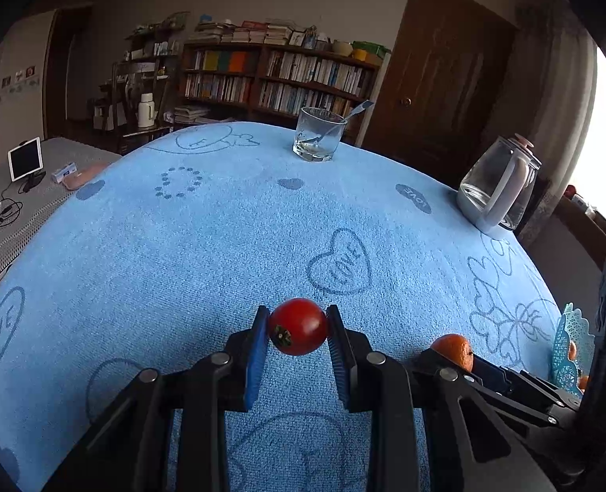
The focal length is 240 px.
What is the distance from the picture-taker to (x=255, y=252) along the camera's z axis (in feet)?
0.62

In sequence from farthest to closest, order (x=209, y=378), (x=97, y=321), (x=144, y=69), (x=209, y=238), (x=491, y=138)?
(x=144, y=69) → (x=491, y=138) → (x=209, y=238) → (x=97, y=321) → (x=209, y=378)

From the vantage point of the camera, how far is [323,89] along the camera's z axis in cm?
139.7

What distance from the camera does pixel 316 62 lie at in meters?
1.32

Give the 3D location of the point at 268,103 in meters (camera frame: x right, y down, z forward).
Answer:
(-0.254, -1.071, 1.590)

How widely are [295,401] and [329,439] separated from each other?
0.03 m

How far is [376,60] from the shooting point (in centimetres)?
121.5

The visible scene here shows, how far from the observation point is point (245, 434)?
9.5cm

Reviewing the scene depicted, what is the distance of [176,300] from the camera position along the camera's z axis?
0.14 m

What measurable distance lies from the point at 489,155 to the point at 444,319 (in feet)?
1.21

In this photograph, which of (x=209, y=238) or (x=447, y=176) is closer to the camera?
(x=209, y=238)

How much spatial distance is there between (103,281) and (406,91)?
1915 mm

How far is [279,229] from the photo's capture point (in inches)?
8.57

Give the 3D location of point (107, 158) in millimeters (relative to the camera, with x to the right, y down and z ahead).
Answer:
(-1029, -469, 907)

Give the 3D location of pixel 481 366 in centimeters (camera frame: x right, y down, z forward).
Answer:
(13.1, 8.6, 12.4)

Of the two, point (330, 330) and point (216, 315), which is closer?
point (330, 330)

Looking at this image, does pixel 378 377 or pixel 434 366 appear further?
pixel 434 366

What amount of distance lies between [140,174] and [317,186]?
0.21m

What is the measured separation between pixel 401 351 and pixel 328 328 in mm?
86

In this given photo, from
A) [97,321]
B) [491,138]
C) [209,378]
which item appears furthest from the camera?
[491,138]

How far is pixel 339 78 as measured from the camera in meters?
1.35

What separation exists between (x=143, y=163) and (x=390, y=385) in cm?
31.4

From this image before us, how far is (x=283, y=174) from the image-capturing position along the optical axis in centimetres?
29.5
